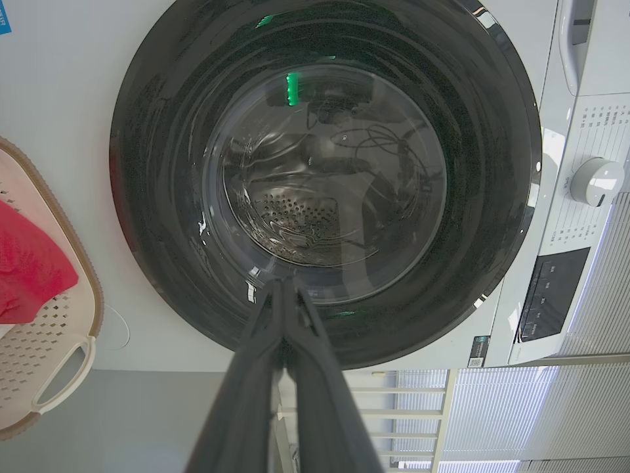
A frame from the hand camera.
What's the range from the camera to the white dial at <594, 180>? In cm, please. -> The white dial at <594, 180> sits 34.0 cm from the camera.
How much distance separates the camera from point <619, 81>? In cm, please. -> Seen from the camera, point <619, 81> lies at a depth of 31.4 cm.
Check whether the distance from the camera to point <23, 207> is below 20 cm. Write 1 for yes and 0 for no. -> 0
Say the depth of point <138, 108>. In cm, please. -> The camera sees point <138, 108> at a depth of 30.3 cm.
